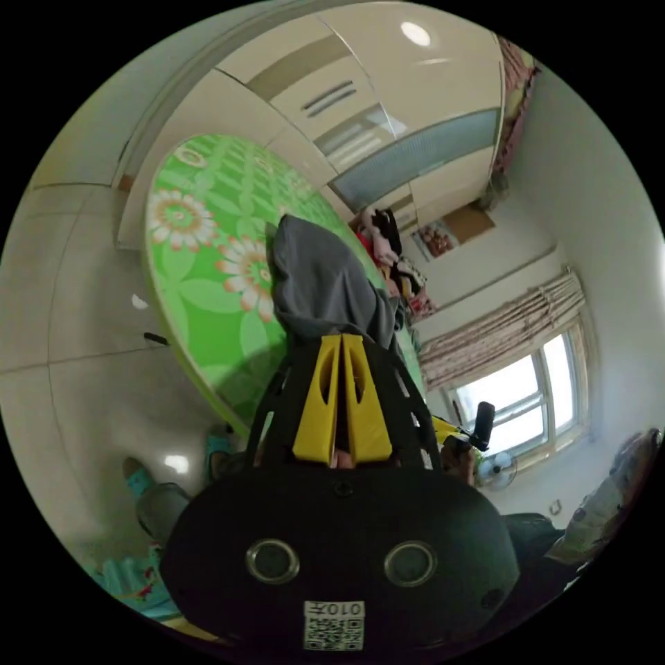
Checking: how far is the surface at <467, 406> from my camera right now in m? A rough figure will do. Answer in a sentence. Seen from the camera, the surface at <467, 406> lies at a depth of 2.5 metres.
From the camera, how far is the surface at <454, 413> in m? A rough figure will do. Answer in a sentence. The surface at <454, 413> appears at a camera distance of 2.4 metres.
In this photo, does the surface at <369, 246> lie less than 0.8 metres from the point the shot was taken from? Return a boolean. False
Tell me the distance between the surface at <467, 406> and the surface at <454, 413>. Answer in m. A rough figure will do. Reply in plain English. Straight-line distance, the surface at <467, 406> to the surface at <454, 413>: 0.4 metres.
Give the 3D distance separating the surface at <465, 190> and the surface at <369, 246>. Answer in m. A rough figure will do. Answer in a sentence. The actual distance between the surface at <465, 190> and the surface at <369, 246> is close to 1.5 metres.
